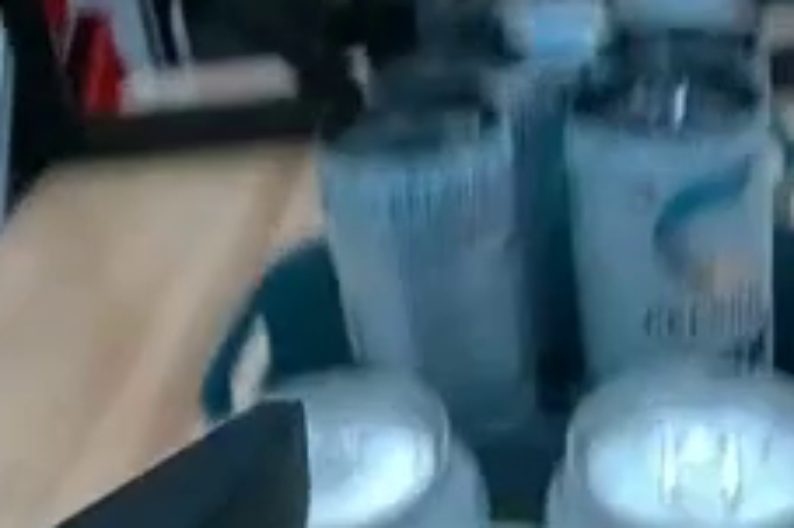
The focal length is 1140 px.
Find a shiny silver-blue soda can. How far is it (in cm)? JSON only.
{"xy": [669, 145], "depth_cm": 29.1}
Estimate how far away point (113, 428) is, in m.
0.49
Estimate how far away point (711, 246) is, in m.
0.30
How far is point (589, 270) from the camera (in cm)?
32.2
